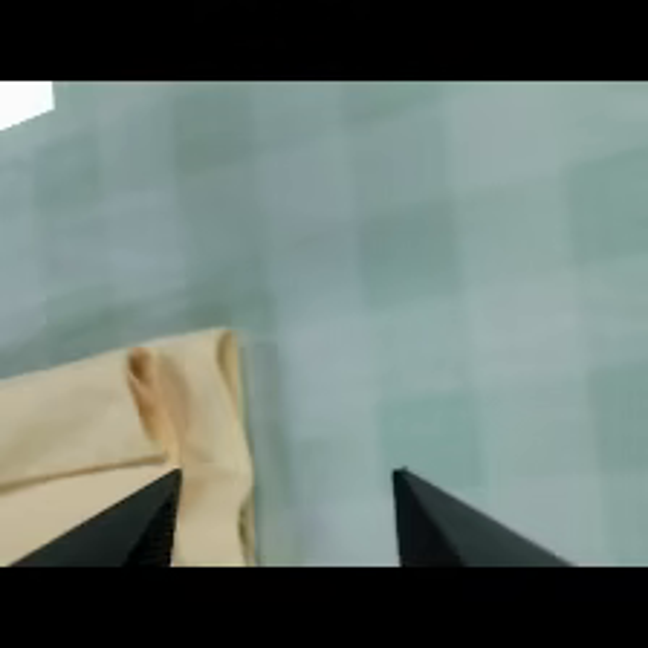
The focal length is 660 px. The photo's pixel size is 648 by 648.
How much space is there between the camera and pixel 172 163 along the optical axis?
300 mm

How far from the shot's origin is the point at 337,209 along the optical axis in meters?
0.272

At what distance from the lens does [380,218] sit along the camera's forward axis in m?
0.266

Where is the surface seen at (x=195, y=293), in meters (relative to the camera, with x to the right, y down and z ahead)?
(-0.038, -0.030, 0.296)

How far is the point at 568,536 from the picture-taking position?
0.244 meters

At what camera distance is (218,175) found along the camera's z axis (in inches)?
11.50

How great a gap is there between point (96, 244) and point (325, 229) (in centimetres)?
11.3

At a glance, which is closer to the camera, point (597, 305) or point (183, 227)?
point (597, 305)

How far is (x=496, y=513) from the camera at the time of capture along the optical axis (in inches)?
9.91

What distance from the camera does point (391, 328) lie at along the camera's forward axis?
26.5 cm

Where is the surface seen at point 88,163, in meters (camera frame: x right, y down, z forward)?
(-0.092, -0.094, 0.317)

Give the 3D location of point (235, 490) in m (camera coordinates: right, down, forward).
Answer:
(-0.019, 0.055, 0.284)

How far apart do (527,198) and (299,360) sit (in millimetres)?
108

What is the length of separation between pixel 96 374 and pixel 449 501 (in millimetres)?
184

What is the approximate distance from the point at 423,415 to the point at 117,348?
0.144 meters

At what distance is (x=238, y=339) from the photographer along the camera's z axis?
0.948 feet

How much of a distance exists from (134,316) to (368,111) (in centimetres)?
13.7

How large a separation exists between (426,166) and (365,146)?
0.026 metres

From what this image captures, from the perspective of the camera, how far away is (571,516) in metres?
0.243
